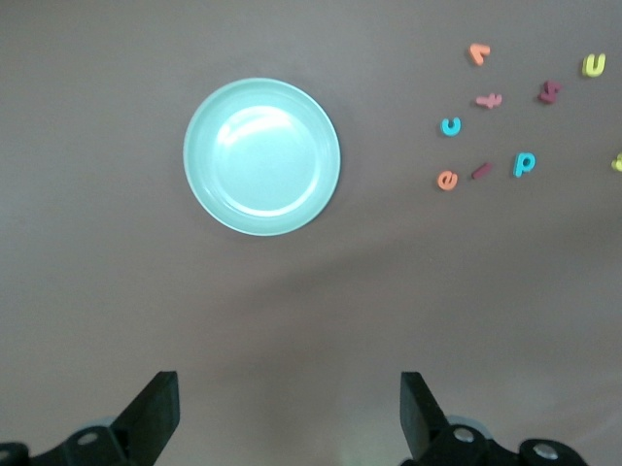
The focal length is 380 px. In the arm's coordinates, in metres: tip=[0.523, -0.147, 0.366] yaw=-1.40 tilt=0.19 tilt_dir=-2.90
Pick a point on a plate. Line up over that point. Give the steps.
Plate: at (262, 159)
Going straight down, the gripper lands at: (302, 212)
Offset right in the image ≈ -0.050 m
Offset up in the image ≈ 0.069 m
Image right, in the arm's axes = (cos(yaw), sin(yaw)) = (cos(-1.40), sin(-1.40)) = (0.170, -0.985)
Image up, in the arm's axes = (-sin(yaw), cos(yaw)) = (0.985, 0.170)
Move = offset right × image right + offset up × image up = -0.050 × (0.170, -0.985) + 0.069 × (0.985, 0.170) = (0.059, 0.061) m
Target = tip + move = (0.523, -0.147) + (0.059, 0.061) = (0.582, -0.086) m
Length of the move = √(0.059² + 0.061²) = 0.085 m
Lined up already (within 0.02 m)? 0.085 ≥ 0.02, so no
